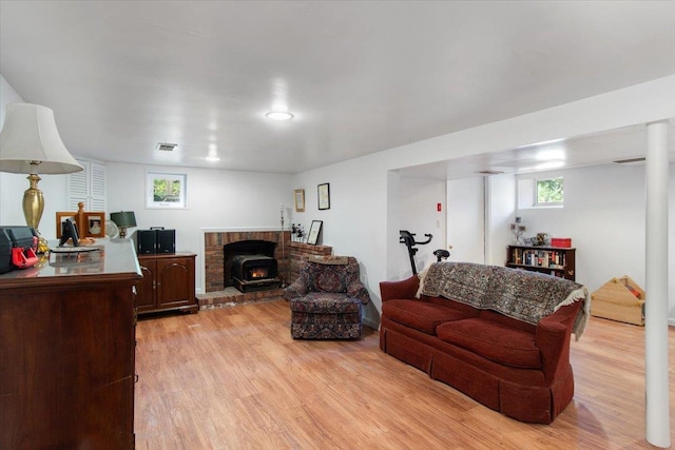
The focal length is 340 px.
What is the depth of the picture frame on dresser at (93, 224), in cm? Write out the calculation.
Edge pixels: (77, 223), (105, 223)
Physical span ≈ 24.9 cm
Span in the image = 105 − 77 = 28 px
Distance from the camera = focal length × physical span ÷ span in the image = 340 × 24.9 ÷ 28 = 302.4 cm
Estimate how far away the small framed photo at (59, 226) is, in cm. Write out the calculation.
Edge pixels: (59, 211), (59, 237)
Physical span ≈ 22.7 cm
Span in the image = 237 − 211 = 26 px
Distance from the camera = focal length × physical span ÷ span in the image = 340 × 22.7 ÷ 26 = 296.8 cm
